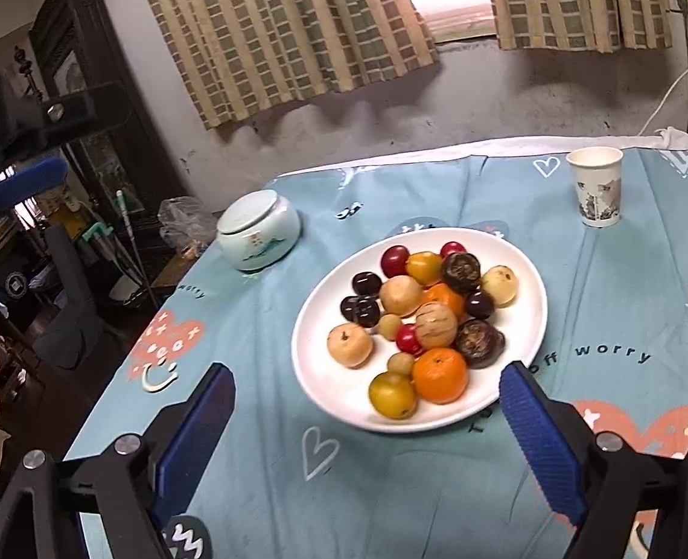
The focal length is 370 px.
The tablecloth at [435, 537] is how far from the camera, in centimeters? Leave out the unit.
21.8
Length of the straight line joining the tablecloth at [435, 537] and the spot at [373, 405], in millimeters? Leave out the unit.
121
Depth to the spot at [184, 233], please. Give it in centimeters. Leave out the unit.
124.9
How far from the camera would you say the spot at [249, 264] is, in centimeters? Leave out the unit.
55.3
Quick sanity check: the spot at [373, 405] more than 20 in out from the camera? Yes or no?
No.
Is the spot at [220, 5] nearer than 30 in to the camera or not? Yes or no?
No.
